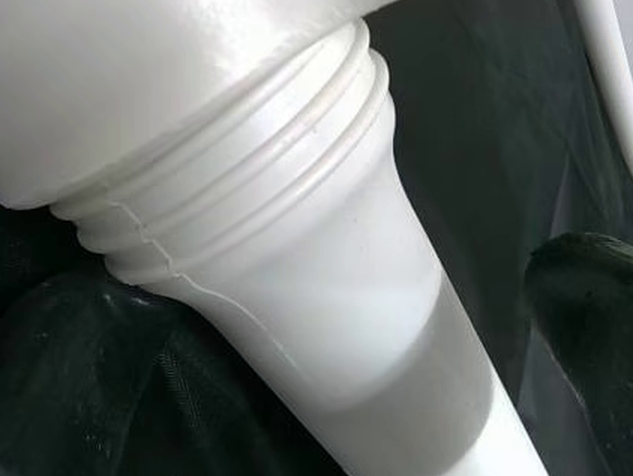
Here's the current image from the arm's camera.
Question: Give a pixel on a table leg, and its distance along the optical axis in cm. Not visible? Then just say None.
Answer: x=312, y=308, 8 centimetres

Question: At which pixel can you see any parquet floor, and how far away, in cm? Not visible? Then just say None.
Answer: None

